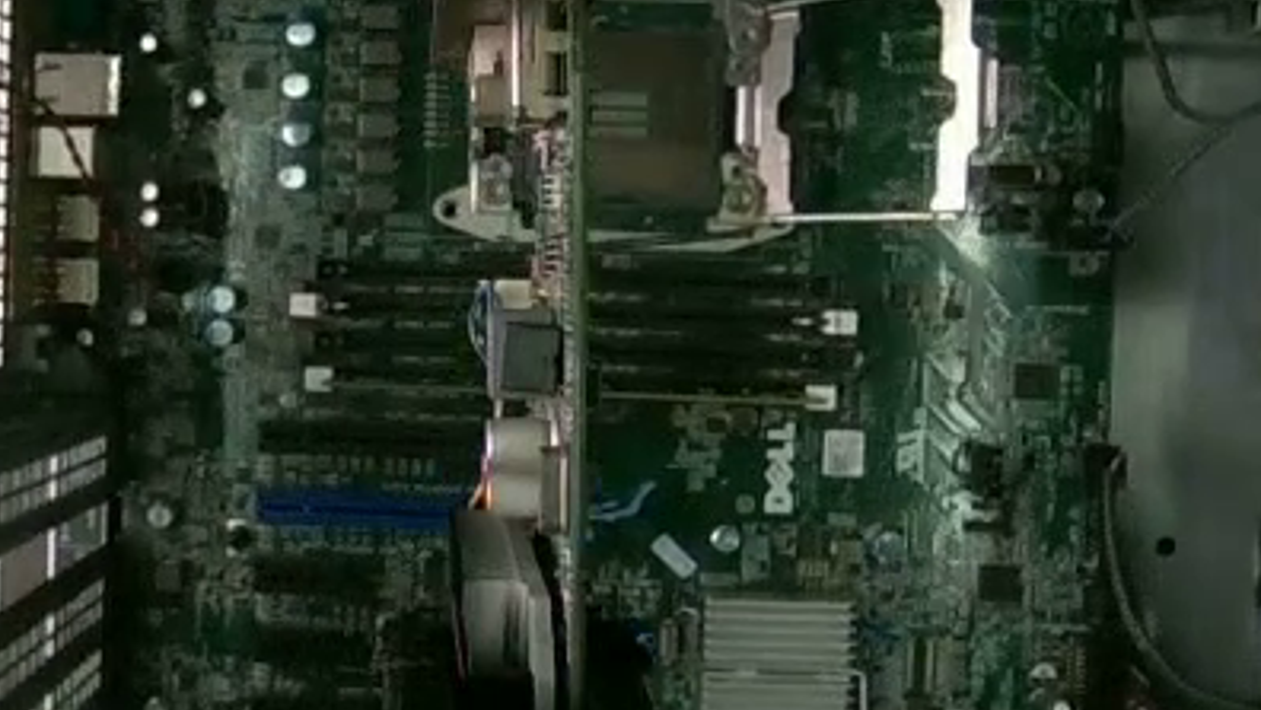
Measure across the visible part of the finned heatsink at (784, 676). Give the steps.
True size ≈ 4.3 cm
Edges: (700, 672), (850, 680)
Apparent size = √((850 − 700)² + (680 − 672)²) = 150 px
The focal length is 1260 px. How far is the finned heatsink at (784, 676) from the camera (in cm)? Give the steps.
Distance = focal length × true size / apparent size = 1260 × 4.3 / 150 = 36.1 cm
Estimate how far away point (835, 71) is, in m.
0.36
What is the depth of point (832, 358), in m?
0.35
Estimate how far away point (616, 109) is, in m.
0.36
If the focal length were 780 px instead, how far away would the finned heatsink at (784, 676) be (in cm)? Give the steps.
Distance = focal length × true size / apparent size = 780 × 4.3 / 150 = 22.4 cm
